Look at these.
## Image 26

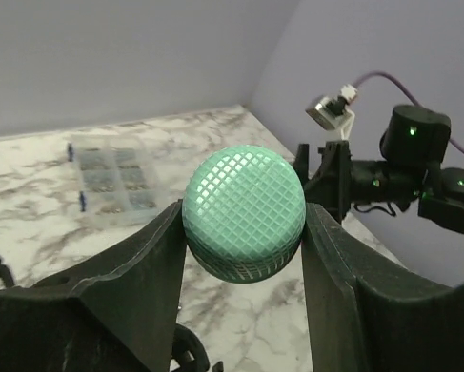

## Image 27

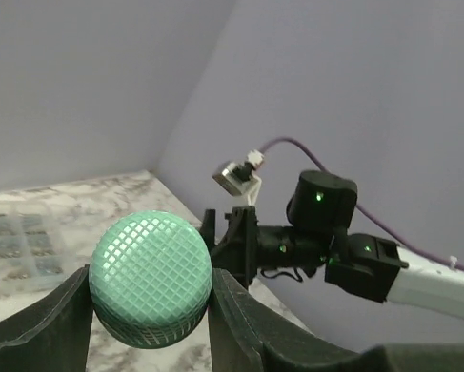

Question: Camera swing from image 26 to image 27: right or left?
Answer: right

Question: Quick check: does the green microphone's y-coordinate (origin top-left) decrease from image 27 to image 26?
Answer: yes

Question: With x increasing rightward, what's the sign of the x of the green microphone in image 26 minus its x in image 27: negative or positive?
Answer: positive

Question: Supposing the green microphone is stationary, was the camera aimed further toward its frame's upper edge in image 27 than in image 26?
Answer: yes

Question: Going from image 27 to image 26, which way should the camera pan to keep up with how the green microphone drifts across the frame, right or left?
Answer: right

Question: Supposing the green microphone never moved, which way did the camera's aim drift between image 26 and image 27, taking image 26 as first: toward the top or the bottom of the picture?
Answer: the top

